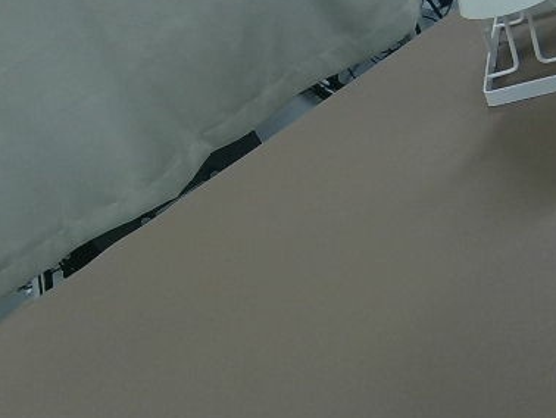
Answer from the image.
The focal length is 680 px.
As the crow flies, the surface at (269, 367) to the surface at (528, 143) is 24.1 cm.
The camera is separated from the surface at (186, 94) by 123.1 cm.
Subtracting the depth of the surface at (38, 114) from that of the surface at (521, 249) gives -74.2 cm.
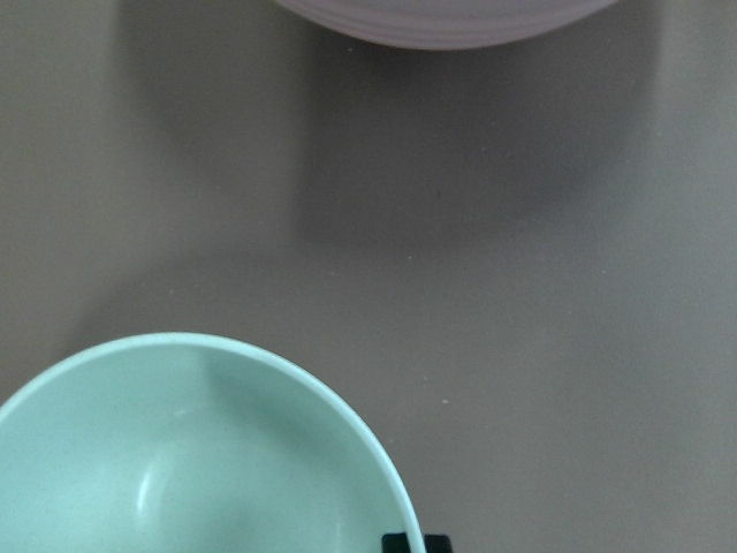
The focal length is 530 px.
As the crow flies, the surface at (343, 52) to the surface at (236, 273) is 9.1 cm.
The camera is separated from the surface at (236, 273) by 19.5 cm.
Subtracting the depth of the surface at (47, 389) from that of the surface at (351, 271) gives 4.3 cm.
